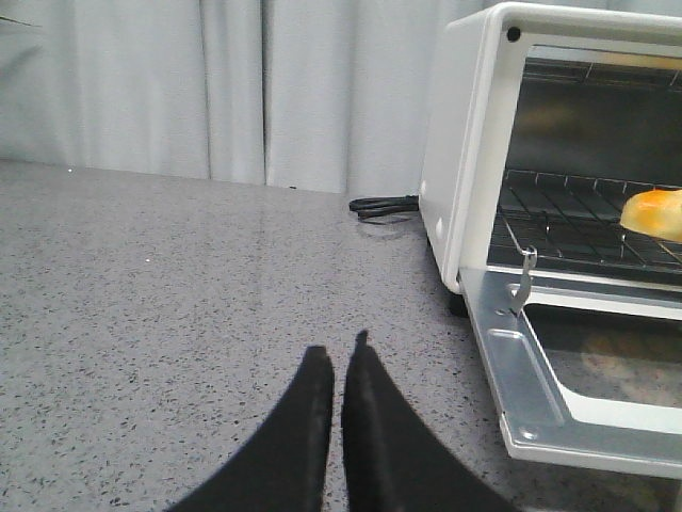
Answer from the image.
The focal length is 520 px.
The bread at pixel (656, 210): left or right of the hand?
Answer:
right
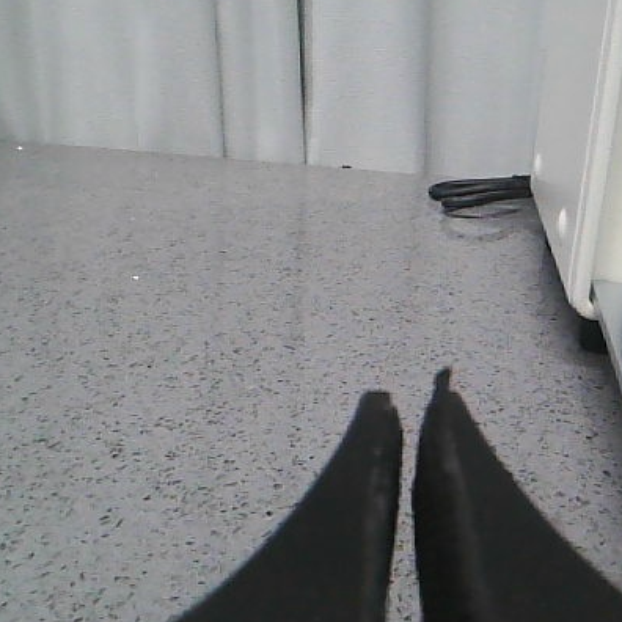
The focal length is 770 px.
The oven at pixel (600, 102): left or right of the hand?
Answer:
right
